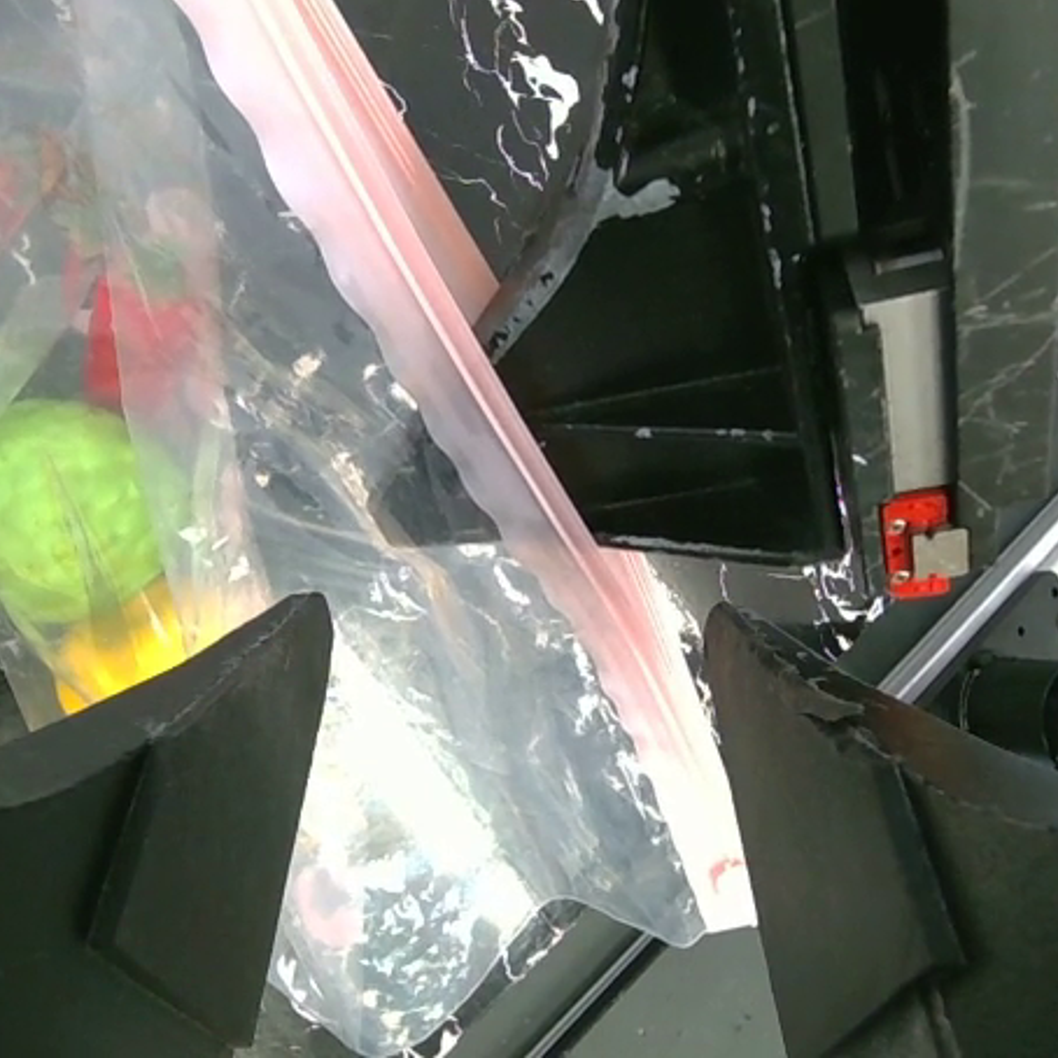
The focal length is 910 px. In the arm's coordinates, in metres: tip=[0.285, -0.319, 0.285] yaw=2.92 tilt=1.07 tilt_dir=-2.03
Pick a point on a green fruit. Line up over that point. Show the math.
Green fruit: at (64, 534)
Where the gripper would land: (282, 639)
Offset right in the image ≈ -0.083 m
Offset up in the image ≈ 0.032 m
Image right, in the arm's axes = (cos(yaw), sin(yaw)) = (cos(2.92), sin(2.92)) = (-0.976, 0.220)
Image up, in the arm's axes = (-sin(yaw), cos(yaw)) = (-0.220, -0.976)
Move = offset right × image right + offset up × image up = -0.083 × (-0.976, 0.220) + 0.032 × (-0.220, -0.976) = (0.074, -0.049) m
Goal = tip + move = (0.285, -0.319) + (0.074, -0.049) = (0.359, -0.368) m
Distance to move = √(0.074² + (-0.049)²) = 0.089 m
Lined up to begin with (within 0.02 m)? 0.089 ≥ 0.02, so no
